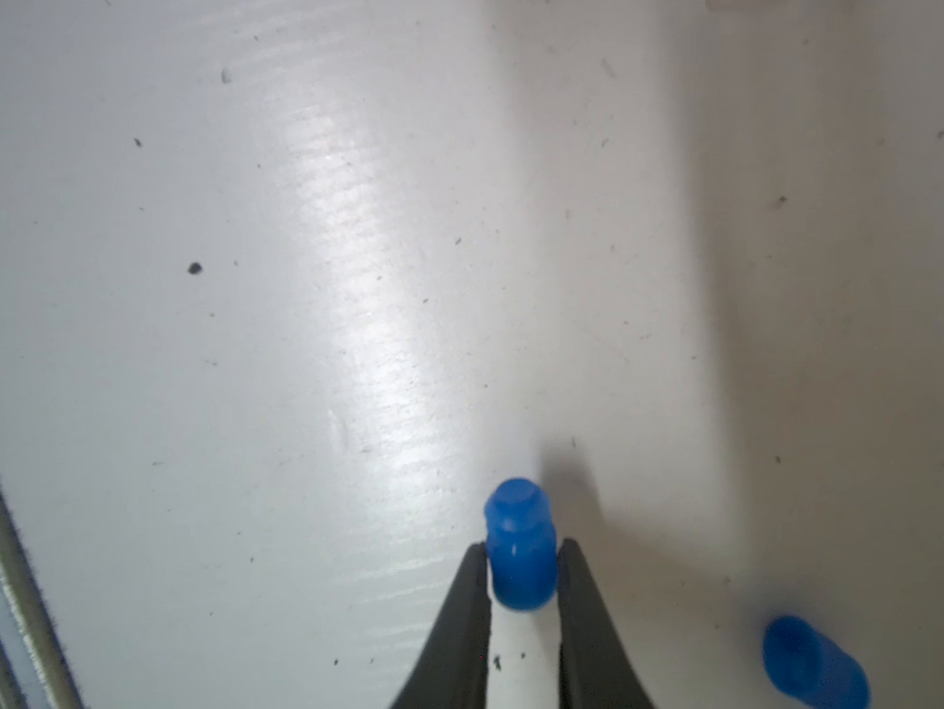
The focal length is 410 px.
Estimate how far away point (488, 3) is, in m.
0.093
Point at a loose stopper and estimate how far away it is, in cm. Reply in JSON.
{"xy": [815, 664], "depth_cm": 9.5}
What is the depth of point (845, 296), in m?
0.098
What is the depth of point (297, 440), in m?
0.110
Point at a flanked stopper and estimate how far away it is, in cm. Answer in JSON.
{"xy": [519, 515], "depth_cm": 8.7}
